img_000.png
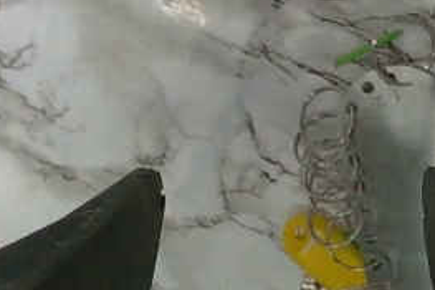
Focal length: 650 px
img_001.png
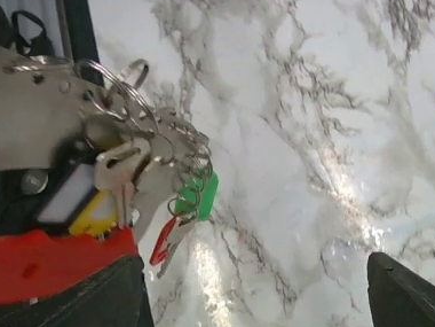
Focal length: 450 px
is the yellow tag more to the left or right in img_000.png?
right
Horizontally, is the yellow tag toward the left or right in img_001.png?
left
